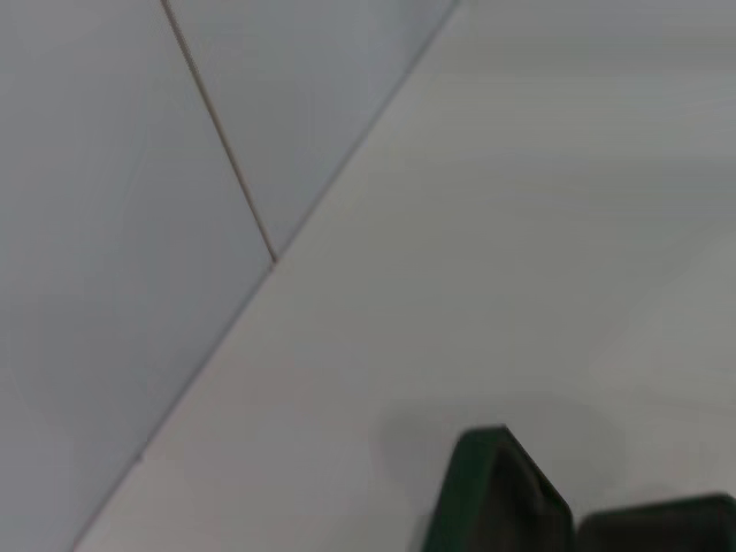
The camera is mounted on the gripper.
Query: is the grey panelled wall at (139, 173) closer than 60 centimetres to the camera
Return a boolean.
Result: True
Query: is the point at (47, 125) closer than 10 centimetres to the camera
Return a boolean.
Result: False
Query: is the point at (43, 361) closer than 56 centimetres to the camera
Return a boolean.
Result: True
Query: is the point at (225, 291) closer than 60 centimetres to the camera
Return a boolean.
Result: True
